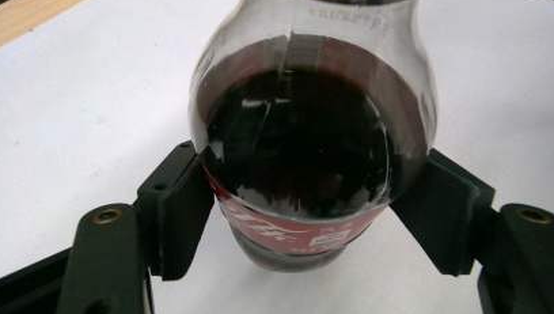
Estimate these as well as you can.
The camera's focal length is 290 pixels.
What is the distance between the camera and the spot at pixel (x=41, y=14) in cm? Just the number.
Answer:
31.9
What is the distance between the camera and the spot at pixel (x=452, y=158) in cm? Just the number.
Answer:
23.3
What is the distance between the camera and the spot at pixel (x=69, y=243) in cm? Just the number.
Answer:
19.3
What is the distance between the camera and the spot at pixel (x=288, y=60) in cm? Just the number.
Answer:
6.7
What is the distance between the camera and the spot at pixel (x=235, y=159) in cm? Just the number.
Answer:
7.3
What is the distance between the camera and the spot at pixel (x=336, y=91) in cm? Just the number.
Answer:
6.8
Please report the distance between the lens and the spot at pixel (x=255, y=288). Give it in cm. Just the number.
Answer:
18.6
